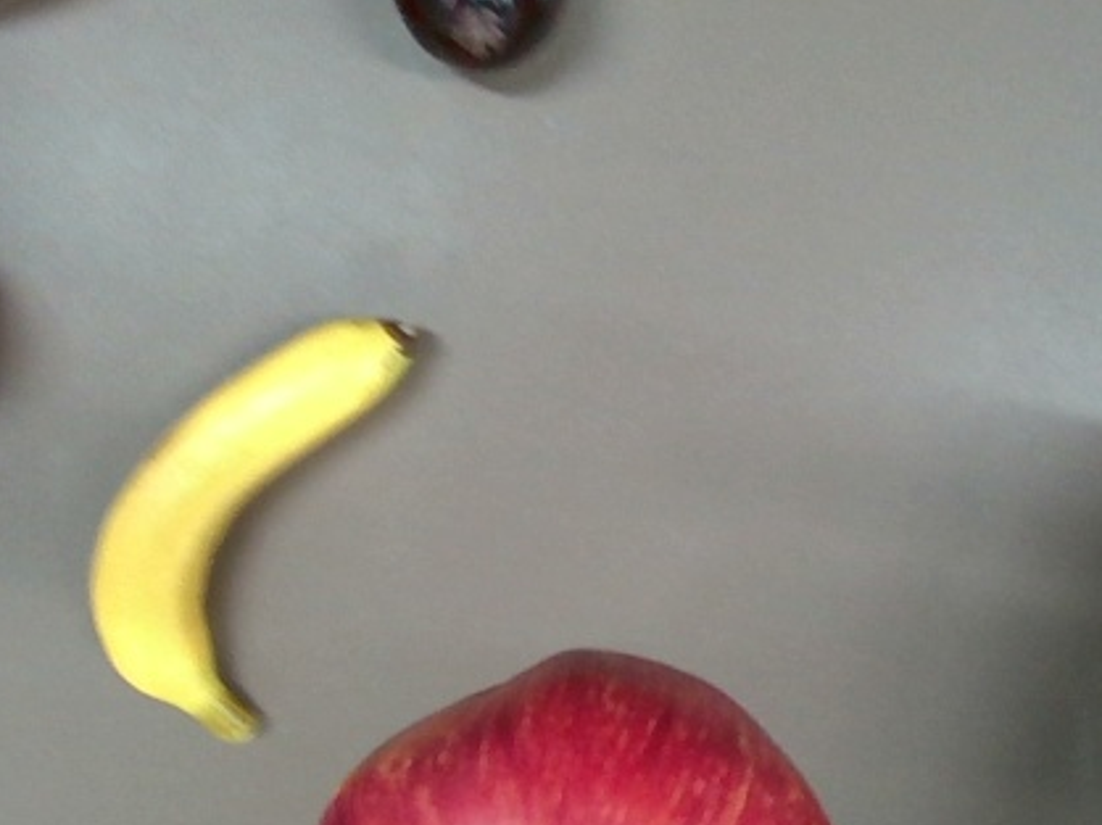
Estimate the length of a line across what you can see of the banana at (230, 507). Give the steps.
True size ~ 16.4 cm
Edge pixels: (151, 698), (303, 333)
Size in pixels = sqrt((303 - 151)**2 + (698 - 333)**2) = 395 px
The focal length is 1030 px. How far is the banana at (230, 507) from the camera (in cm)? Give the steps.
Distance from the camera = focal length * true size / size in pixels = 1030 * 16.4 / 395 = 42.8 cm
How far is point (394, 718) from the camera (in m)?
0.45
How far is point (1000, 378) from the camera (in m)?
0.42
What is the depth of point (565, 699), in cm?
12.3
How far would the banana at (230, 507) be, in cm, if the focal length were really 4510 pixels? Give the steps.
Distance from the camera = focal length * true size / size in pixels = 4510 * 16.4 / 395 = 187.3 cm
